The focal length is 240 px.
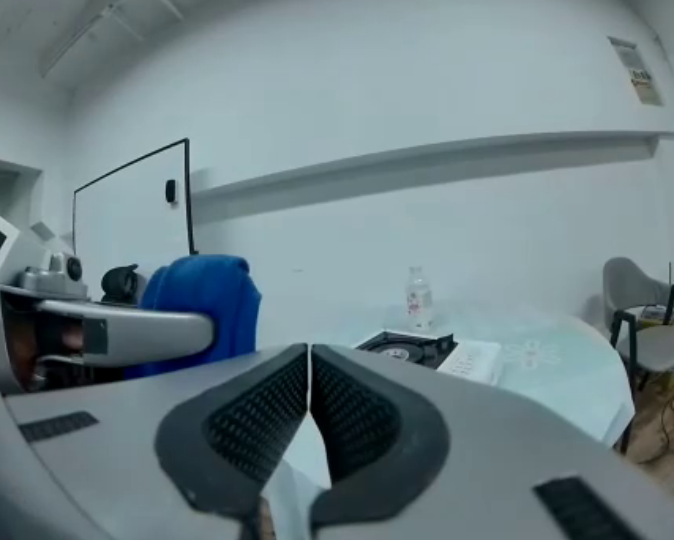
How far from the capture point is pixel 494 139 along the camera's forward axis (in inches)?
36.18

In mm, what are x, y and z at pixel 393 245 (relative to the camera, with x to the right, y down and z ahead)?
(276, -114, 1142)

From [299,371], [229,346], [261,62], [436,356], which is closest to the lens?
[299,371]

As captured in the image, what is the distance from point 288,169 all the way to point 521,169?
1.200 metres

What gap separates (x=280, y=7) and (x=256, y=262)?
5.170 ft

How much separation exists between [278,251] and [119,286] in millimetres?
805

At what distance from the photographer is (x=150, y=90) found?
3.371ft

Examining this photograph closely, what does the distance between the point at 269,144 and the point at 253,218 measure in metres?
0.407

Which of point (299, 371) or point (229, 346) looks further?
point (229, 346)

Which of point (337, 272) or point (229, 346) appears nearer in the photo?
point (229, 346)

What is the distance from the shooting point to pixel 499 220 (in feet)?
3.481

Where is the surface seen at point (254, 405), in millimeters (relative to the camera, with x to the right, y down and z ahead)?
(-27, 47, 75)

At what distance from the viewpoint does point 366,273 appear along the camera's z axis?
1177 mm

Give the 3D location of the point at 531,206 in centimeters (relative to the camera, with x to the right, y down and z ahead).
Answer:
(100.9, -28.3, 103.0)

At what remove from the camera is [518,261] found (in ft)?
3.514

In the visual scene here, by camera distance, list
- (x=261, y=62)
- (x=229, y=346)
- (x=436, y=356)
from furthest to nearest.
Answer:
(x=261, y=62)
(x=436, y=356)
(x=229, y=346)

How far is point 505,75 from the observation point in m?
0.821

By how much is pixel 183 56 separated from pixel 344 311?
6.230 ft

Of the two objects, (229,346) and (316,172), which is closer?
(229,346)

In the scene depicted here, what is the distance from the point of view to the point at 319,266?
1.200 m

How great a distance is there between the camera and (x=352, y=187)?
3.680 feet

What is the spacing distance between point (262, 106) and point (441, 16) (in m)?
1.126

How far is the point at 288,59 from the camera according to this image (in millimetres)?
920
